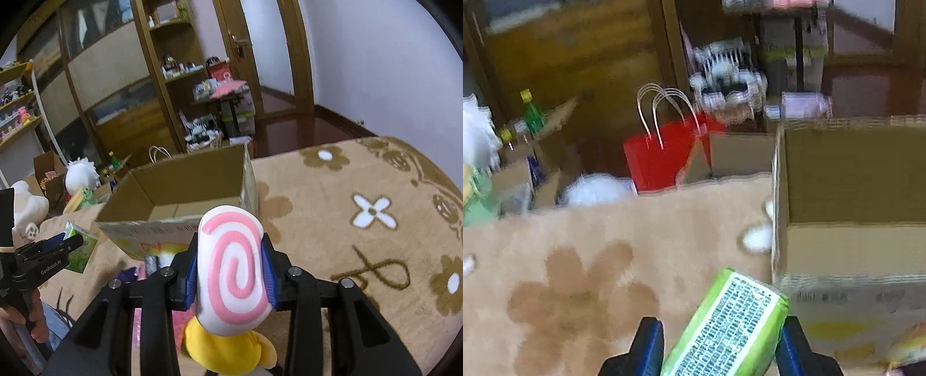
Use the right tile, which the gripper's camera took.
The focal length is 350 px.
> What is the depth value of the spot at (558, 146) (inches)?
~39.5 inches
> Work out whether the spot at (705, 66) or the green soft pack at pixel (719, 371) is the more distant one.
The spot at (705, 66)
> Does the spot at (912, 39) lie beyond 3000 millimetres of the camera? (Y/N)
N
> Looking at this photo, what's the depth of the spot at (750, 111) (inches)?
~45.5 inches
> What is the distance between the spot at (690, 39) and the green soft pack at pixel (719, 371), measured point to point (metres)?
~1.378 metres
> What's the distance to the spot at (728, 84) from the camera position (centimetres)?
~114.4 centimetres
